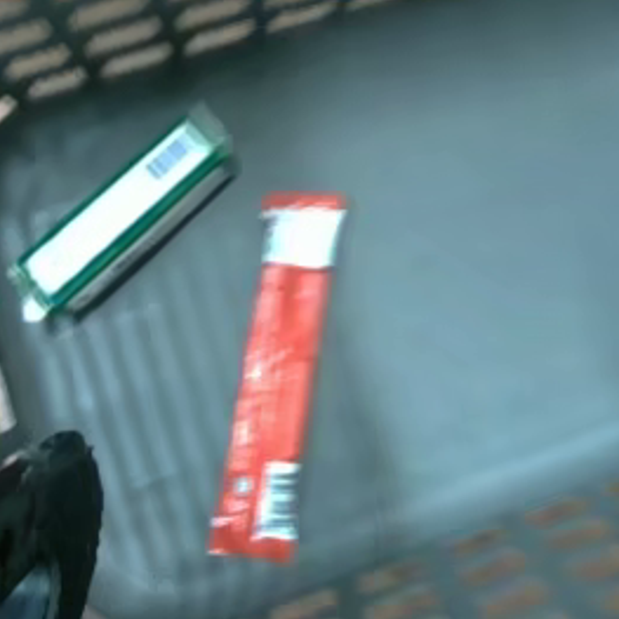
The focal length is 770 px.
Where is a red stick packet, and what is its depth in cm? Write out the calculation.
Pixel: (257, 530)
Opposite edges: (250, 557), (302, 193)
Apparent size = sqrt((302 - 250)^2 + (557 - 193)^2) = 368 px
Real size ≈ 15.4 cm
Depth = focal length * real size / apparent size = 770 * 15.4 / 368 = 32.2 cm
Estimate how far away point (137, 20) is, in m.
0.28
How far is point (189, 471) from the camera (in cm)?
32.1
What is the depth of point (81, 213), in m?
0.30
